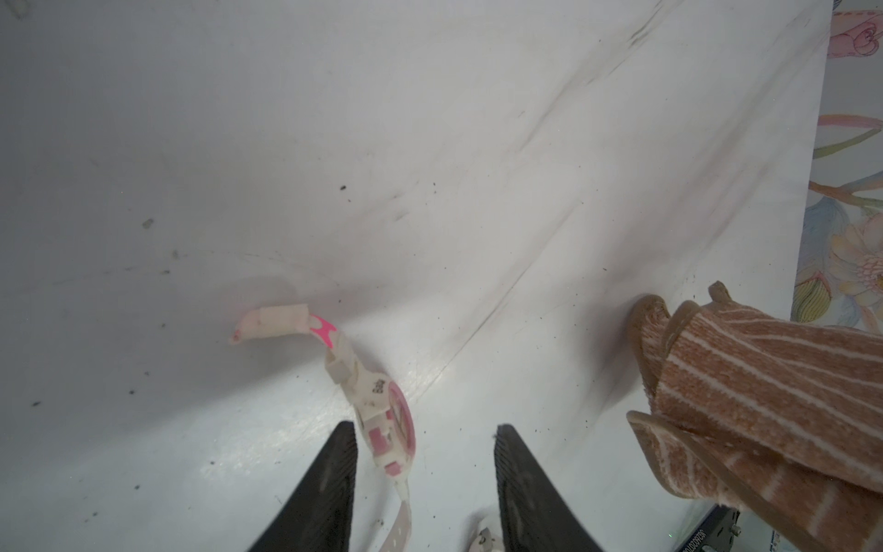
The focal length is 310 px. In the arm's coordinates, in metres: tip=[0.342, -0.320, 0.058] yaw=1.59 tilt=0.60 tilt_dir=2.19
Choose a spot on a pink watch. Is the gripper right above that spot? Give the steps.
Pink watch: pixel (389, 428)
Going straight down, the gripper lands at: (387, 381)
Error right in the image ≈ -0.009 m
Error up in the image ≈ -0.003 m
Image right, in the arm's axes = (cos(yaw), sin(yaw)) = (cos(1.59), sin(1.59)) = (-0.019, 1.000)
Image up, in the arm's axes = (-sin(yaw), cos(yaw)) = (-1.000, -0.019)
Move = error right × image right + error up × image up = -0.009 × (-0.019, 1.000) + (-0.003) × (-1.000, -0.019) = (0.003, -0.009) m
New position = tip + move = (0.342, -0.320) + (0.003, -0.009) = (0.345, -0.329) m
Distance to move = √(0.003² + (-0.009)²) = 0.009 m
Lined up (within 0.02 m)? 0.009 < 0.02, so yes
